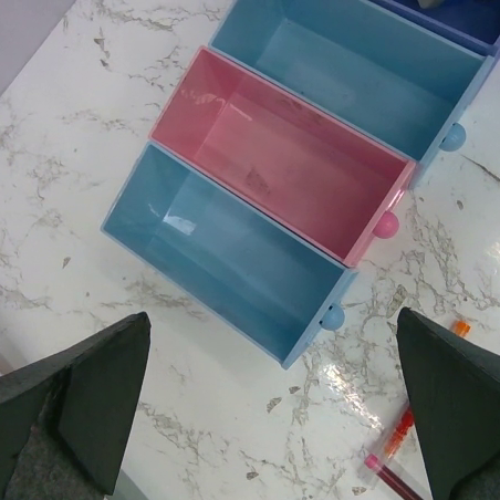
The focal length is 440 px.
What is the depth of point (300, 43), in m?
0.350
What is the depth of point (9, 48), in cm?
39.4
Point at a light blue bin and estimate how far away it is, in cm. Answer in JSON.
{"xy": [275, 288], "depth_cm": 35.0}
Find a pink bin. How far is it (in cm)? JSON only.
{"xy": [320, 177], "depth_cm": 34.4}
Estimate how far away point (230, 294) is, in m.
0.344
